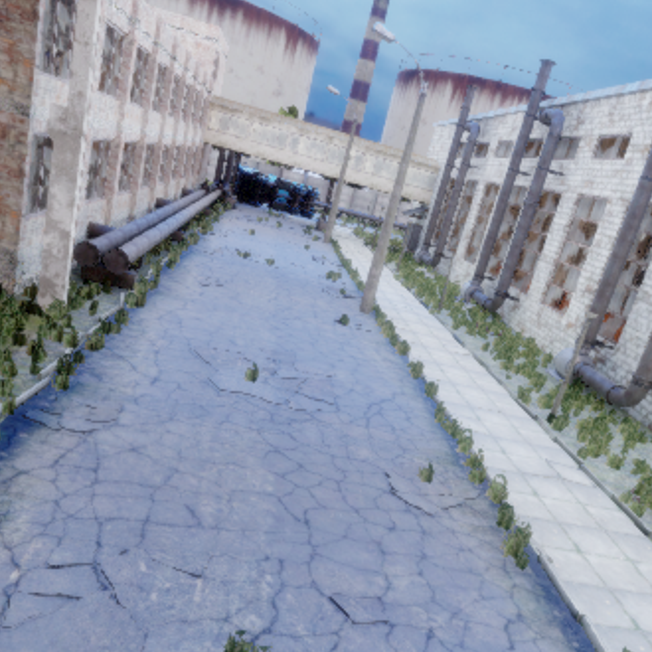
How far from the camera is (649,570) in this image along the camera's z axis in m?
10.6

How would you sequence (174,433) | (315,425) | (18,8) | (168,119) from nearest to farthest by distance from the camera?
(174,433)
(315,425)
(18,8)
(168,119)

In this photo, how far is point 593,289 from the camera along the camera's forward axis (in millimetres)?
25358

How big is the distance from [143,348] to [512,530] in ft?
31.4

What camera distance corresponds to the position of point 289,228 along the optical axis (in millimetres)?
51018

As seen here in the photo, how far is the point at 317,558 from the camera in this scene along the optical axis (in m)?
8.70

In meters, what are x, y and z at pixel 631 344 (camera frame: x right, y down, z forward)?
(10.86, 0.74, 21.94)

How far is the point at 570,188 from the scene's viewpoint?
97.4 ft

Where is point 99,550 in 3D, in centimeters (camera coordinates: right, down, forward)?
(-283, 284, 783)

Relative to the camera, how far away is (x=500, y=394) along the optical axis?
766 inches

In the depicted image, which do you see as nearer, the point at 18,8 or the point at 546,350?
the point at 18,8

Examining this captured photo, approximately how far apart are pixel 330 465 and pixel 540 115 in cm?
2627

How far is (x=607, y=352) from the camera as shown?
76.3ft

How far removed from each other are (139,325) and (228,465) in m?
7.63

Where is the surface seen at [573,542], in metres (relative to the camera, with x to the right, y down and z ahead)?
(4.54, 3.97, 10.96)

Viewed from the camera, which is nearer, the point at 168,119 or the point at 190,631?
the point at 190,631

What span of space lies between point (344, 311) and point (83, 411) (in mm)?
15274

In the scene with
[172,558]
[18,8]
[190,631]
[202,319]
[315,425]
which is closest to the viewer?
[190,631]

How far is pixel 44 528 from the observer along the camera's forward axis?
8009mm

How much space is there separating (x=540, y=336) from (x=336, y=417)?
1774cm

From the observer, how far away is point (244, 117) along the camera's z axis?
2068 inches

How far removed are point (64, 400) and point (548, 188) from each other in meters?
27.1

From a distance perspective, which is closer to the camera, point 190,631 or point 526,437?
point 190,631
